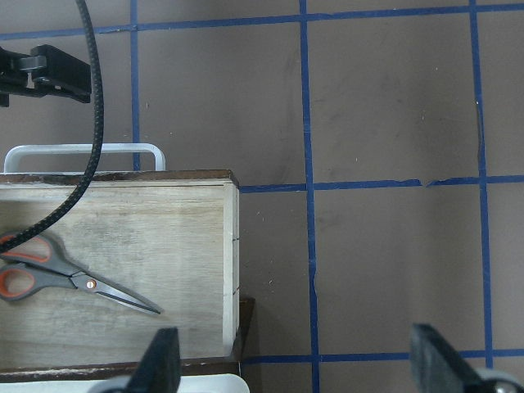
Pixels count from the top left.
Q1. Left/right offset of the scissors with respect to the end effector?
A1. Left by 25.7 centimetres

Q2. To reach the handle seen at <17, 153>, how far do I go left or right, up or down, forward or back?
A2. Left by 28.1 centimetres, up by 7.9 centimetres and forward by 25.7 centimetres

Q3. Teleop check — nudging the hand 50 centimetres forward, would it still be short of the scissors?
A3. No

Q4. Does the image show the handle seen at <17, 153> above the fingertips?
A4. Yes

